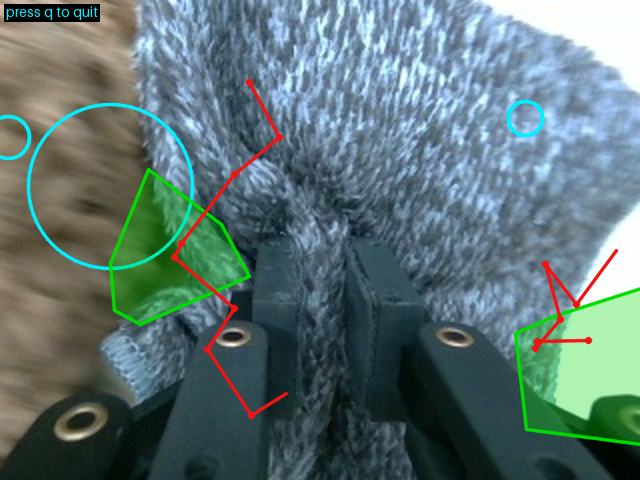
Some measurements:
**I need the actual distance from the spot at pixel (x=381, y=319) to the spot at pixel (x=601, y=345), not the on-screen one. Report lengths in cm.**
Looks like 11.7 cm.

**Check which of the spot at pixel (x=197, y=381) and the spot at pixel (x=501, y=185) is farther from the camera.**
That's the spot at pixel (x=501, y=185).

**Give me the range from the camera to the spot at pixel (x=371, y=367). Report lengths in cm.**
I'd say 8.3 cm.

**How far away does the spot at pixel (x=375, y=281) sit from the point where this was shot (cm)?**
It's about 8.8 cm away.

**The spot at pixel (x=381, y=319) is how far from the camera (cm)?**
It's roughly 8.1 cm from the lens.

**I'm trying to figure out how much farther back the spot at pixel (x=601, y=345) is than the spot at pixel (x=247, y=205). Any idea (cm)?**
It's 5.1 cm farther away.

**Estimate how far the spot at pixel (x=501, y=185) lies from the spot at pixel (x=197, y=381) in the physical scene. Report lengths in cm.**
It's about 11.8 cm.

